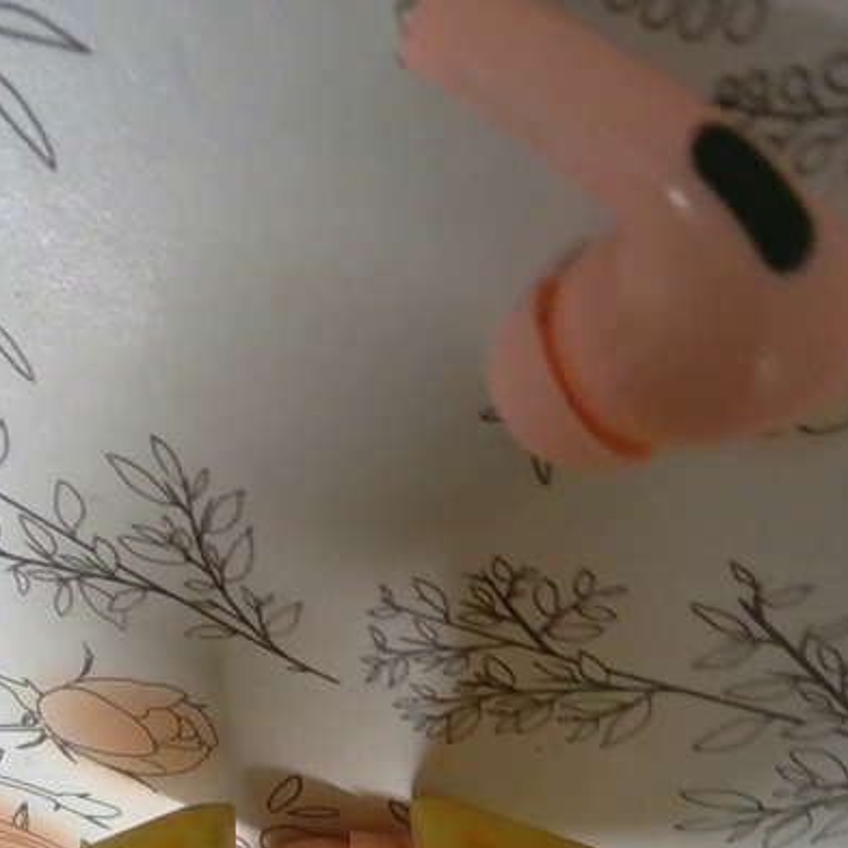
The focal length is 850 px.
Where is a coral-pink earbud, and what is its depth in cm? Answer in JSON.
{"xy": [730, 308], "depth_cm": 4.2}
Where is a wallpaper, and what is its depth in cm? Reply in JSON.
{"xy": [72, 487], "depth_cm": 7.2}
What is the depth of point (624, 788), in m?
0.087
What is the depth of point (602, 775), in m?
0.086
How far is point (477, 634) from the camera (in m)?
0.077
